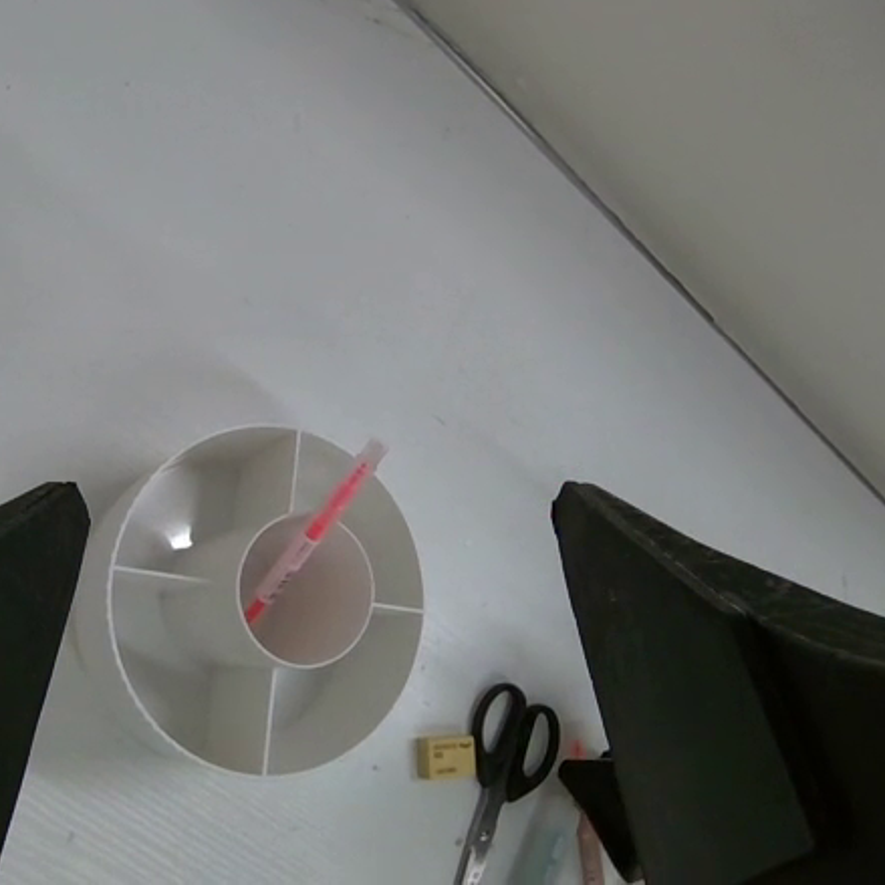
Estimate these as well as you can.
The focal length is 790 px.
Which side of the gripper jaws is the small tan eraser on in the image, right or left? right
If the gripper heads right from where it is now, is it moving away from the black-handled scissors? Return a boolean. false
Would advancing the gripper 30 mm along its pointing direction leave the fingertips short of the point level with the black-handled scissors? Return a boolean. true
